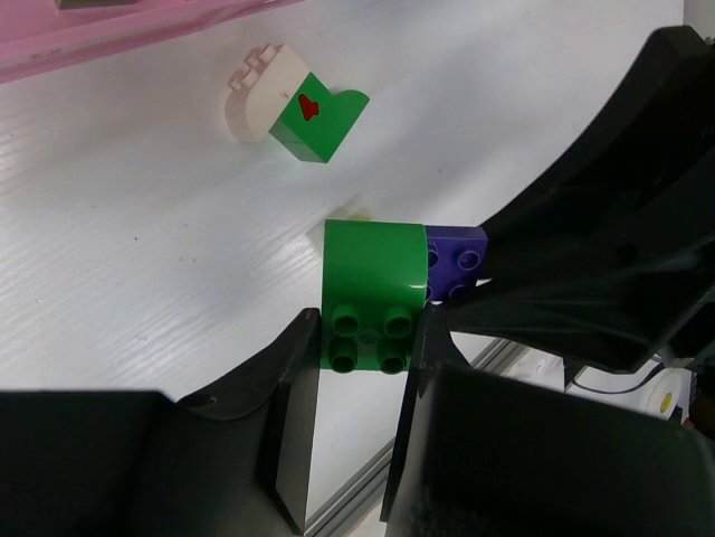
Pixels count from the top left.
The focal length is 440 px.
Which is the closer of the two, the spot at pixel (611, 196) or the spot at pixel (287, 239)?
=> spot at pixel (611, 196)
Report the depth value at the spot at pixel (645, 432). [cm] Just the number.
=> 3.7
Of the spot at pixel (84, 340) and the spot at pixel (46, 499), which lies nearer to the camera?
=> spot at pixel (46, 499)
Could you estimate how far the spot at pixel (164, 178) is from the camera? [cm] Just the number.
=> 23.2
